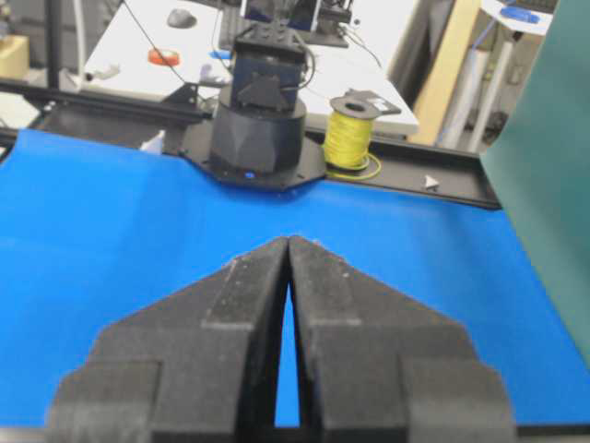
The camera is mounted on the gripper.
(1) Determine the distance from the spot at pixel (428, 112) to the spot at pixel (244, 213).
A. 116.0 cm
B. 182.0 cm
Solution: B
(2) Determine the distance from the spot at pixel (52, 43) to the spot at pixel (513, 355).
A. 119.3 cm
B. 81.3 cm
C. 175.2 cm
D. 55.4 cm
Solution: B
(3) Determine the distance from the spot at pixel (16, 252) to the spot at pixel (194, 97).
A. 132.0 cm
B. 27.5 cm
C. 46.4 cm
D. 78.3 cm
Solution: C
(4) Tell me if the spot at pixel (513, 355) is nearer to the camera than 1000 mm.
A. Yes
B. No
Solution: A
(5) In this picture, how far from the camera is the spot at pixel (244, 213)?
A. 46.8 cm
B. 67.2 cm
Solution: B
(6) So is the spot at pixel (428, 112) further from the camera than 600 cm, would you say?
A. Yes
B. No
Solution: B
